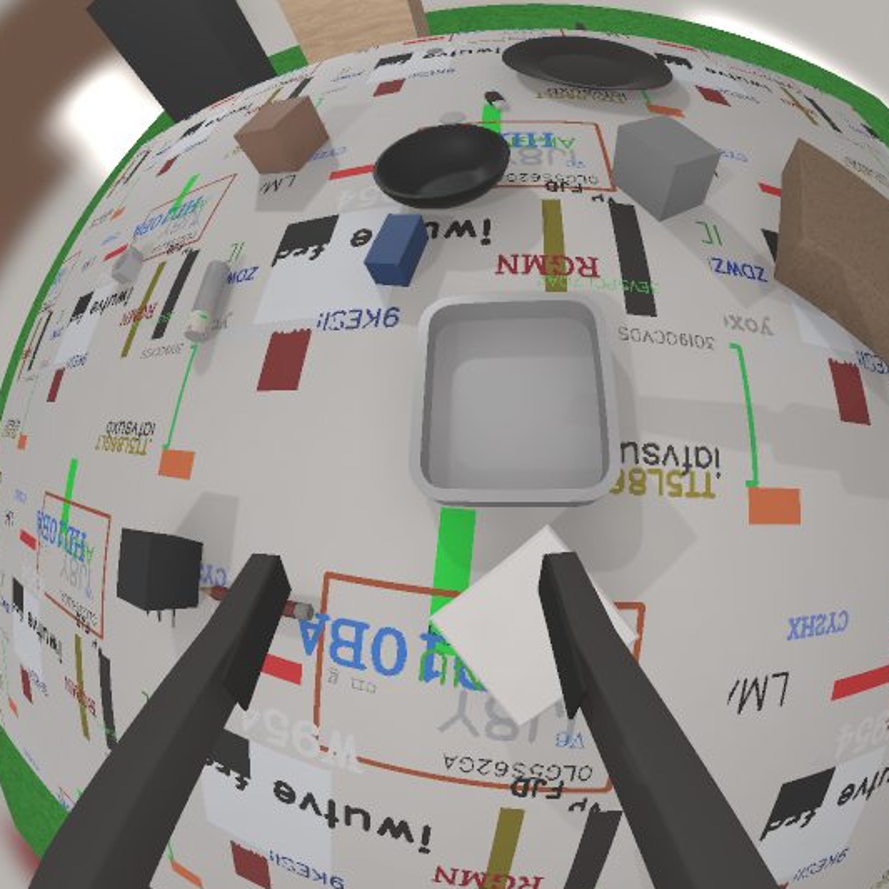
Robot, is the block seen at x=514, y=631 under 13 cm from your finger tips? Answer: Yes.
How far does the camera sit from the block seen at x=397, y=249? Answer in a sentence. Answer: The block seen at x=397, y=249 is at a depth of 22.7 cm.
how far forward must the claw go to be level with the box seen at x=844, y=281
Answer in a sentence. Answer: In the gripper's forward direction, the gap from the tips to the box seen at x=844, y=281 measures 11.3 cm.
